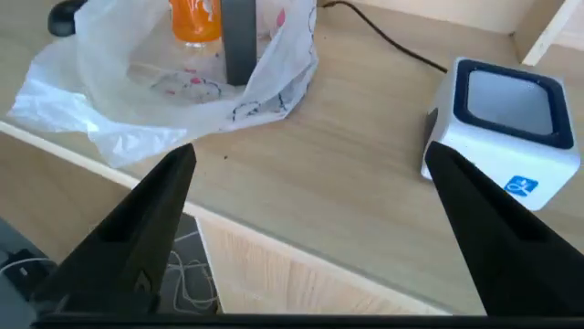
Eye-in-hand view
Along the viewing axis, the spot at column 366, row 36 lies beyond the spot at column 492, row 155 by 17 cm.
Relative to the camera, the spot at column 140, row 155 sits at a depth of 21 cm.
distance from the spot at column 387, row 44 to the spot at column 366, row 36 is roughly 3 cm
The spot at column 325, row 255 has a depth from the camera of 19 cm.
